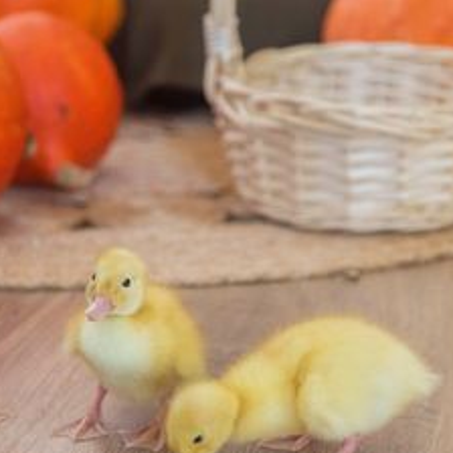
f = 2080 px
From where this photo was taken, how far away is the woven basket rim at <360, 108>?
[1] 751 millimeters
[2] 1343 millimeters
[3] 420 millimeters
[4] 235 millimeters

2

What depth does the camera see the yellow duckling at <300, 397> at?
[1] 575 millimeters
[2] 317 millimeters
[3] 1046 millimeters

3

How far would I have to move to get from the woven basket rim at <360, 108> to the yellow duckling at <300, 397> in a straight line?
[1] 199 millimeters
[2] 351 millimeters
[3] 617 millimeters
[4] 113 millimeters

2

